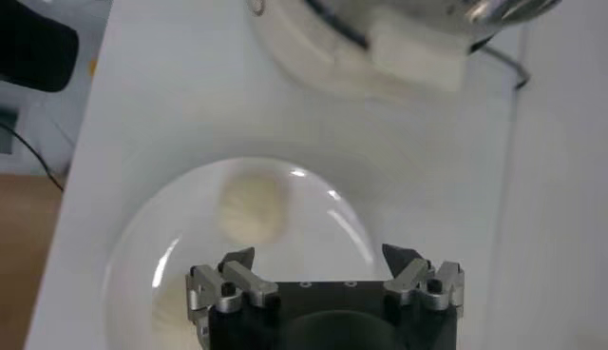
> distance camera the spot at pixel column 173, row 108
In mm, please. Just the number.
365
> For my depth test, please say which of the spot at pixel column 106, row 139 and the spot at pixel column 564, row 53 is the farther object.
spot at pixel column 564, row 53
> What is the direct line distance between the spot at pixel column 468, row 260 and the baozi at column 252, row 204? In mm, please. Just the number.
343
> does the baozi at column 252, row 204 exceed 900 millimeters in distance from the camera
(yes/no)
no
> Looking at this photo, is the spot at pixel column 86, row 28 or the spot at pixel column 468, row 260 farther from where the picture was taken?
spot at pixel column 86, row 28
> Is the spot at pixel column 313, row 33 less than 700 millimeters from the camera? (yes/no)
yes
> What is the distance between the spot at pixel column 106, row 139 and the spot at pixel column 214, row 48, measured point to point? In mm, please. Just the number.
163
